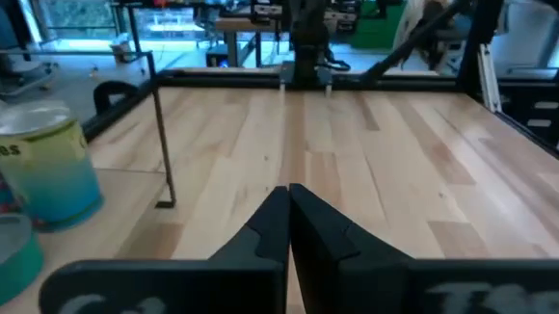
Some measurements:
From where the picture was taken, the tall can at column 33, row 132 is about 23.6 centimeters away.
